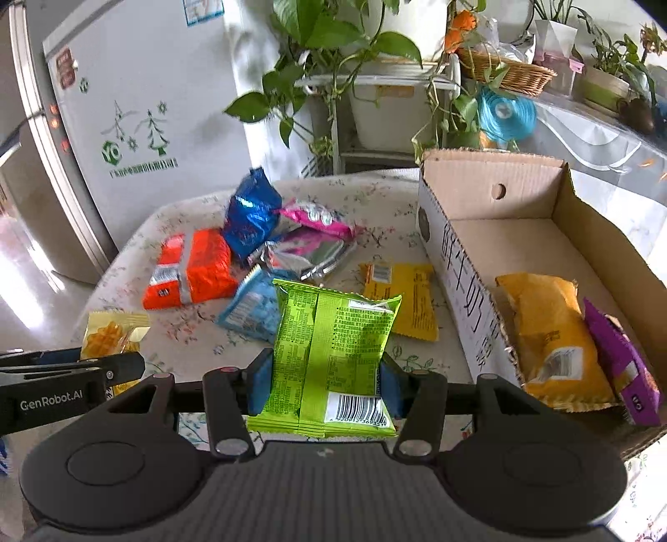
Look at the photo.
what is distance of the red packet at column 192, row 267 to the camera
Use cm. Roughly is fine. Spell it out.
twenty-seven centimetres
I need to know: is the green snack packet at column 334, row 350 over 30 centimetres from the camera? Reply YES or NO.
NO
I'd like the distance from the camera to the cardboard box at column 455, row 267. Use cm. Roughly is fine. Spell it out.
twenty-one centimetres
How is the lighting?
Bright, with some glare on shiny surfaces.
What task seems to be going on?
The gripper seems to be moving packets between the table and a cardboard box.
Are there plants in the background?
Yes, several leafy plants.
